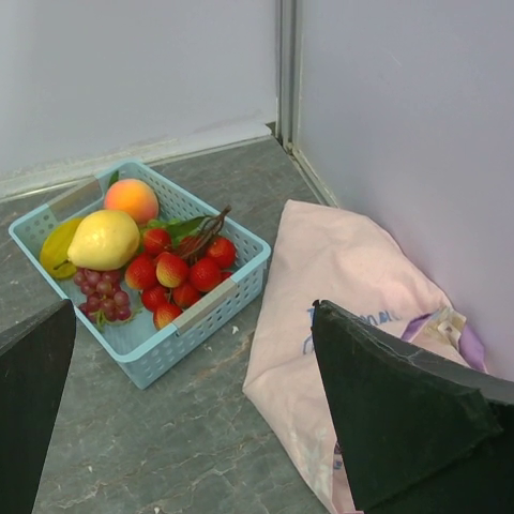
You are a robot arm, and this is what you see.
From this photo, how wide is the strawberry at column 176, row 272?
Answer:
3.8cm.
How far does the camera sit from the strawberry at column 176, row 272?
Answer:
47.1cm.
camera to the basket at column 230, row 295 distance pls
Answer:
46.6cm.
